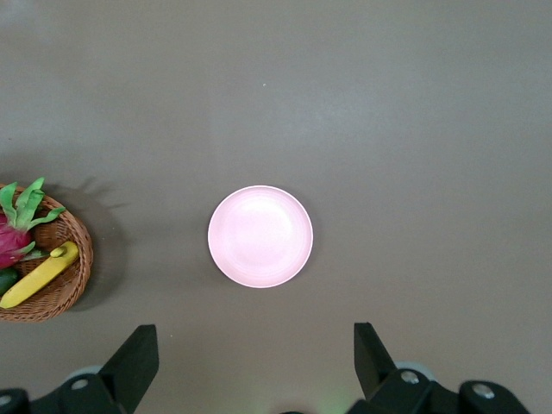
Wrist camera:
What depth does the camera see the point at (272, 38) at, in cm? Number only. 60.9
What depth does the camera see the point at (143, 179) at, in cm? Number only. 63.6
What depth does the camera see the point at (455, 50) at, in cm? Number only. 61.8
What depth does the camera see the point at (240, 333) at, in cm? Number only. 68.1
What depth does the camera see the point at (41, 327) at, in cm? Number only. 66.8
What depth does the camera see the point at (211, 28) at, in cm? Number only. 60.4
